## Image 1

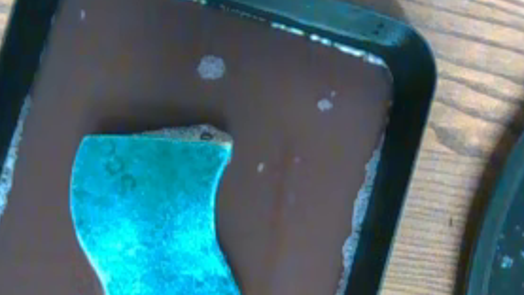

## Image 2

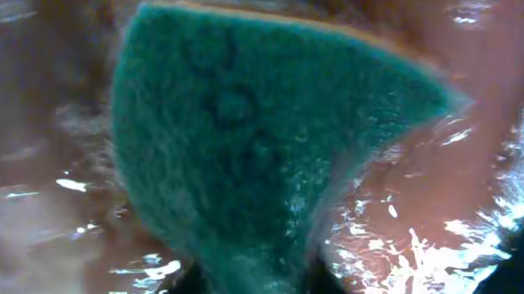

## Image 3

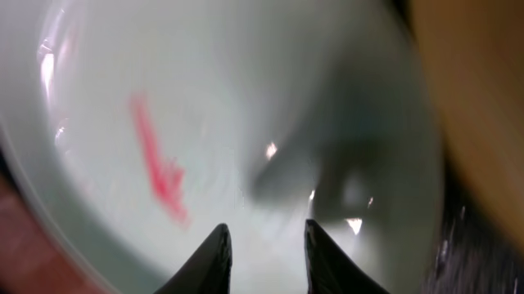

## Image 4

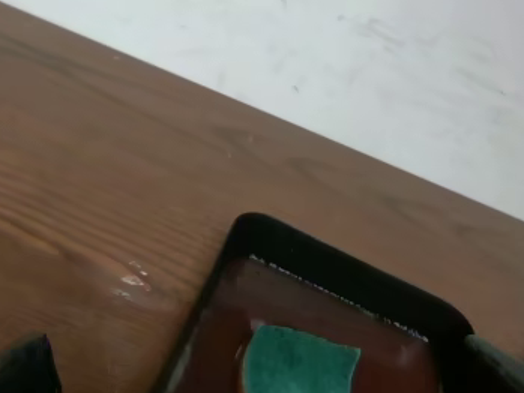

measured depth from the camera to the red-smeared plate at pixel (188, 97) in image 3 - 10.5 centimeters
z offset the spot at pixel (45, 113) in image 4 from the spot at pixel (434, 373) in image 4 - 8.1 centimeters
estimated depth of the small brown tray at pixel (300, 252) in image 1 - 30.6 centimeters
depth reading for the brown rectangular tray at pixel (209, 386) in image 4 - 27.3 centimeters
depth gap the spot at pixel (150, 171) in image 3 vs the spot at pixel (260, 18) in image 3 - 4.5 centimeters
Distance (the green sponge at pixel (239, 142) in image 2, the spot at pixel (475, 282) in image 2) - 9.8 centimeters
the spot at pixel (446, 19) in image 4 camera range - 54.2 centimeters
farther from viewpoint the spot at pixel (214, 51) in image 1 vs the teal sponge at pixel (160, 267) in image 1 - the spot at pixel (214, 51) in image 1
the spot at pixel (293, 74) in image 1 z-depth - 31.7 centimeters
